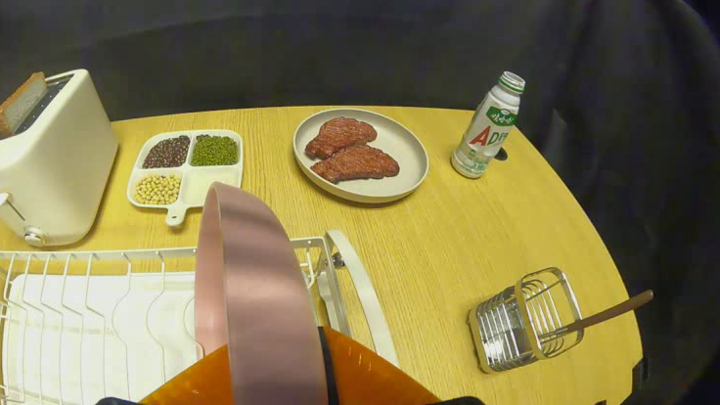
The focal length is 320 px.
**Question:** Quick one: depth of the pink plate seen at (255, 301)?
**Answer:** It's 8.5 centimeters away.

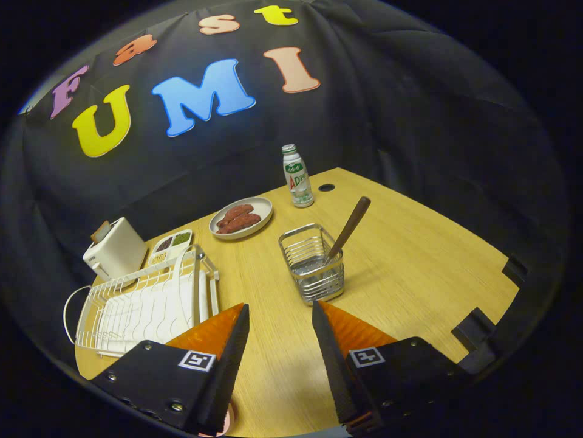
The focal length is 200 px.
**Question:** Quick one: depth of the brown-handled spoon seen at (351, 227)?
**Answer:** It's 21.1 centimeters away.

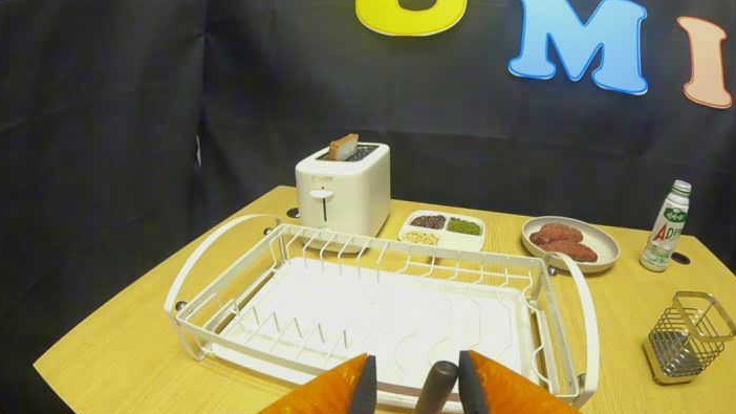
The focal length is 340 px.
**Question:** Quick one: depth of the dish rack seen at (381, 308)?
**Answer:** It's 41.2 centimeters away.

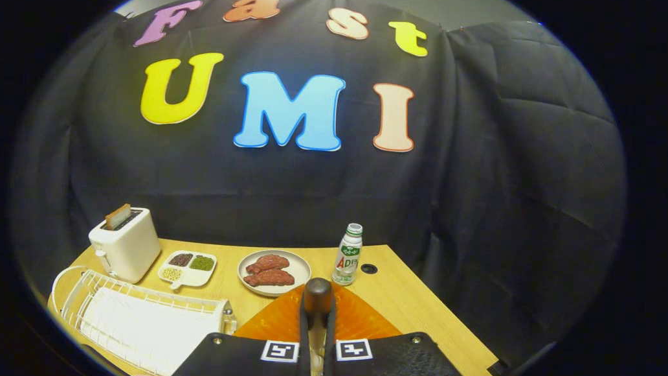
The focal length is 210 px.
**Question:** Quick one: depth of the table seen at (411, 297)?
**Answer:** It's 45.6 centimeters away.

